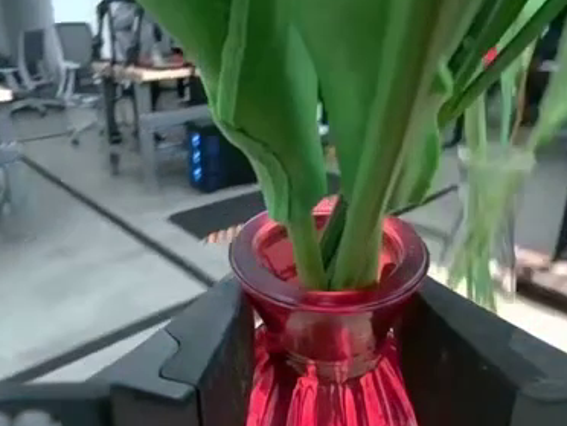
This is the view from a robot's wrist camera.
The surface at 139,368 lies at a distance from the surface at 185,113 of about 128in.
The surface at 366,38 lies at a distance from the surface at 37,275 of about 106in.
The surface at 43,257 lies at a distance from the surface at 169,374 of about 113in.
The surface at 185,113 lies at roughly 125in from the camera.
Seen from the camera, the surface at 37,275 lies at a depth of 96in.
Between the surface at 265,249 and the surface at 139,368, the one more in the foreground is the surface at 139,368.
In this image, the depth of the surface at 43,257 is roughly 103in.
